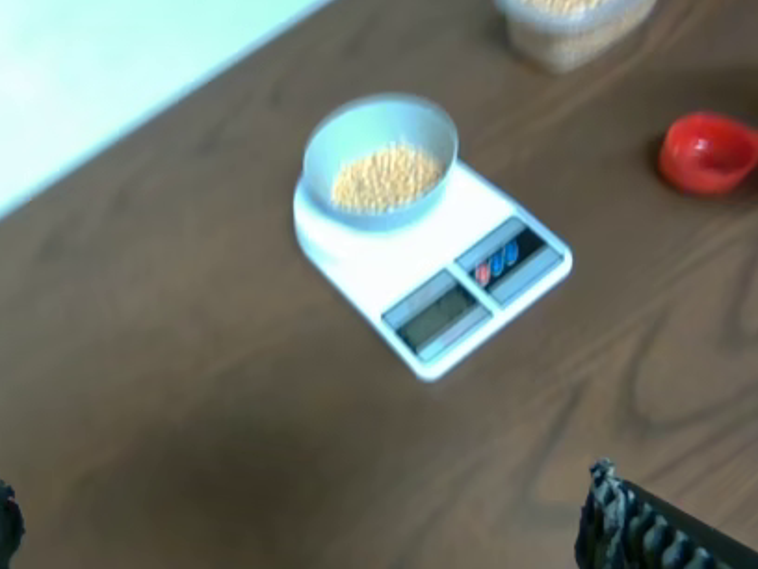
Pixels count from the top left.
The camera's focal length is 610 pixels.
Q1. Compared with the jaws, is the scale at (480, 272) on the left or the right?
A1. right

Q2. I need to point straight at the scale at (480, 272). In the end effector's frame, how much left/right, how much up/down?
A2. right by 5.4 inches and down by 4.5 inches

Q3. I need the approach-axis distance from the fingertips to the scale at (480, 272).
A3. about 14.1 inches

